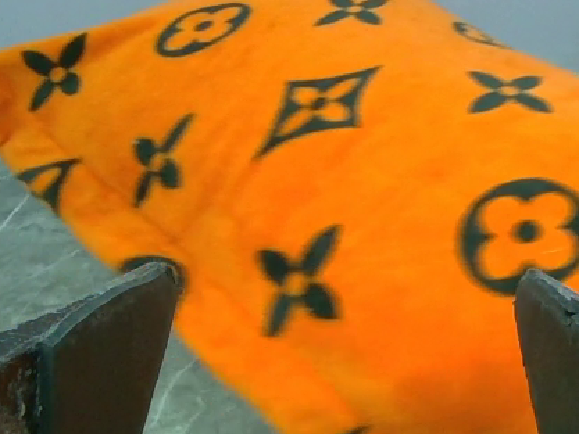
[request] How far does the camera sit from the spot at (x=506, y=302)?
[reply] ~22.8 cm
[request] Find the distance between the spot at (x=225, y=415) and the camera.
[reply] ~44.5 cm
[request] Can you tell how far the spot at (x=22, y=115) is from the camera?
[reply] ~43.0 cm
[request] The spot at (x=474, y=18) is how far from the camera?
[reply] ~70.2 cm
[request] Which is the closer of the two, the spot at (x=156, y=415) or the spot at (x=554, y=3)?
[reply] The spot at (x=156, y=415)
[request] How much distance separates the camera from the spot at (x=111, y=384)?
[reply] ~11.8 cm
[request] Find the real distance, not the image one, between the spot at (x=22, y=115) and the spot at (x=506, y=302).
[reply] ~34.9 cm
